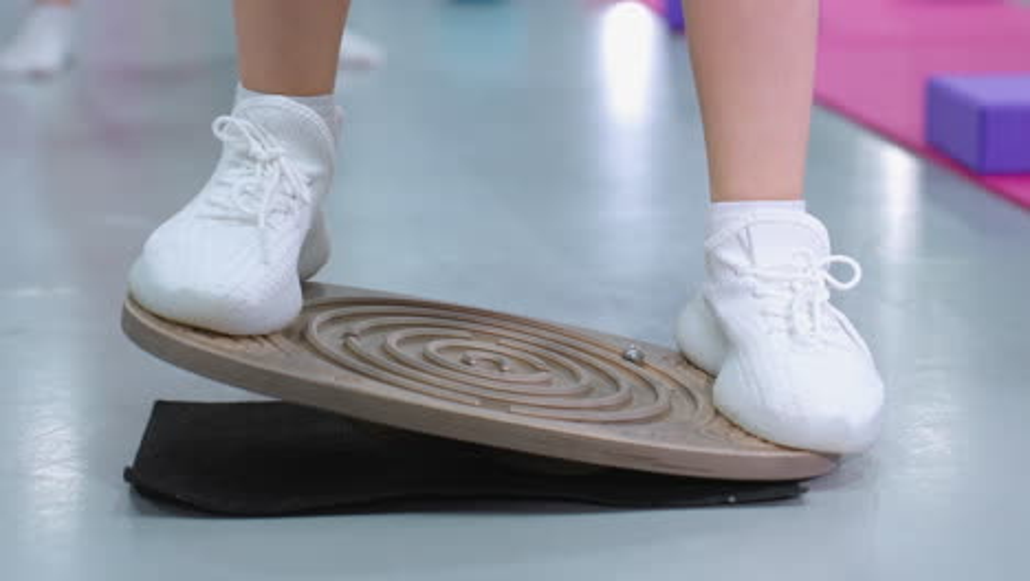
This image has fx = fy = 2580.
the wooden balance board surface at (485, 384) tip-to-tip length	0.43m
true width of the white sneaker at (782, 335)	0.11m
depth reading for the wooden balance board surface at (485, 384)	1.53m
the white sneaker at (782, 335) distance from viewpoint	1.53m
camera range to the black mat at (370, 467)	1.53m
